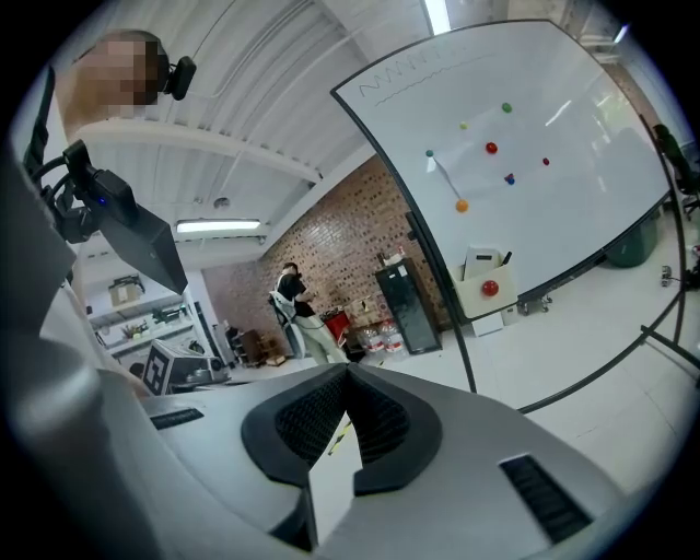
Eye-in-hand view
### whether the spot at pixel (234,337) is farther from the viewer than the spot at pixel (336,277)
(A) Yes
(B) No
A

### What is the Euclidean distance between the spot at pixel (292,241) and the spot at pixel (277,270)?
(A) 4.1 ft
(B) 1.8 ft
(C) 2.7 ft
C

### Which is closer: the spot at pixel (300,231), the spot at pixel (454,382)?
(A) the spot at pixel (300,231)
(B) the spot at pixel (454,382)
B

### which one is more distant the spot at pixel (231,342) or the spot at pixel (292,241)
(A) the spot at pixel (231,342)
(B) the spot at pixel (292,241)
A

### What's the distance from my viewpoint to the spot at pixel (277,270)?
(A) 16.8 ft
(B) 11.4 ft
B

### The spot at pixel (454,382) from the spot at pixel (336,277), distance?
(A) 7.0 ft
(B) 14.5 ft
A

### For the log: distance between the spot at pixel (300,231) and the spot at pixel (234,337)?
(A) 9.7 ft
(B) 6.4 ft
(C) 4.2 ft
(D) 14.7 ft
D

